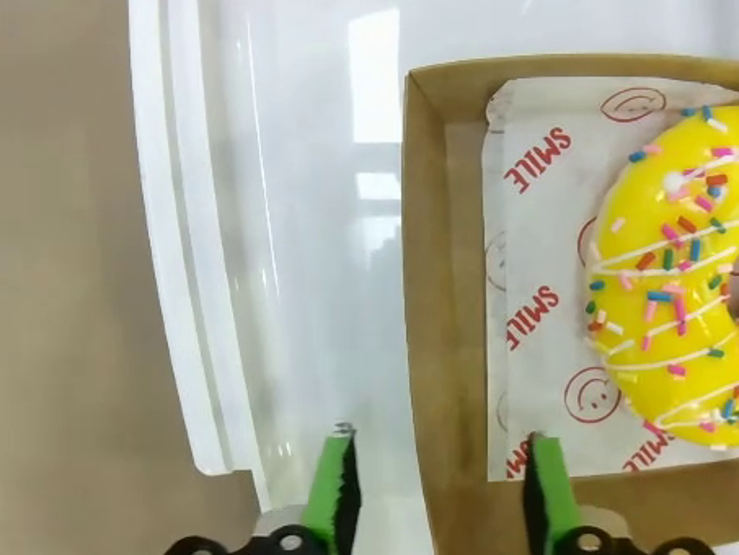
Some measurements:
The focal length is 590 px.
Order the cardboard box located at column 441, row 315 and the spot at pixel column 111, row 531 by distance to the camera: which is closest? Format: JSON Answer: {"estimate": "cardboard box located at column 441, row 315"}
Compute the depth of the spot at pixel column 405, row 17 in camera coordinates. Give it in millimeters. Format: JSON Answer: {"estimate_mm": 149}
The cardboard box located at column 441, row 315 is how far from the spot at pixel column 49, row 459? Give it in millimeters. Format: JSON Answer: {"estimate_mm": 157}
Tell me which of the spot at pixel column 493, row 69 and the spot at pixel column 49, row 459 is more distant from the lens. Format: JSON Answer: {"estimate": "spot at pixel column 49, row 459"}
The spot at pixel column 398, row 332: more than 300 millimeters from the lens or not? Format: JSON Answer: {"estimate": false}
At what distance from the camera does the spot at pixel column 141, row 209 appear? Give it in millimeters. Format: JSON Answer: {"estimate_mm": 172}
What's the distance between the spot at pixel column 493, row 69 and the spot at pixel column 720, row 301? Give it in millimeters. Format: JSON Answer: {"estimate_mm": 78}
